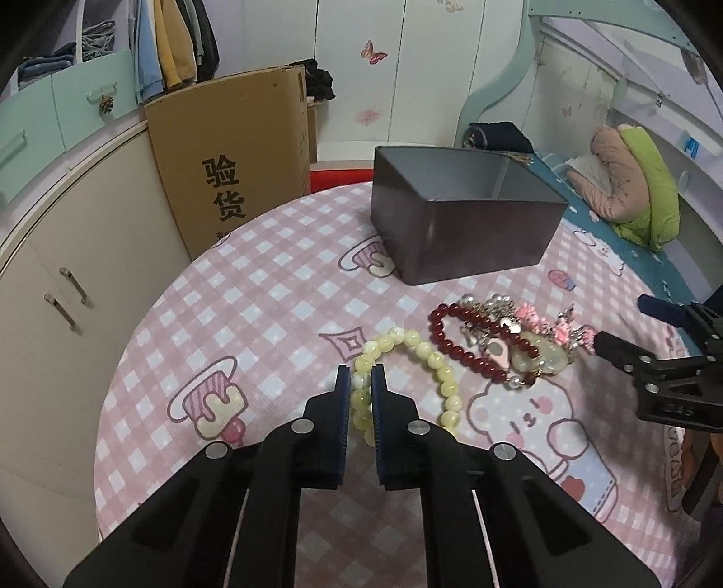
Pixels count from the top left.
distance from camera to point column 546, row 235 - 0.192 metres
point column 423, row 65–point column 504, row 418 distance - 1.518 metres
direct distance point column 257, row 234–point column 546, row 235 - 0.248 metres
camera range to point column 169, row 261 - 0.768 metres
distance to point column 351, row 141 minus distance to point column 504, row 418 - 1.162 metres
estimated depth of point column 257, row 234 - 0.228 metres
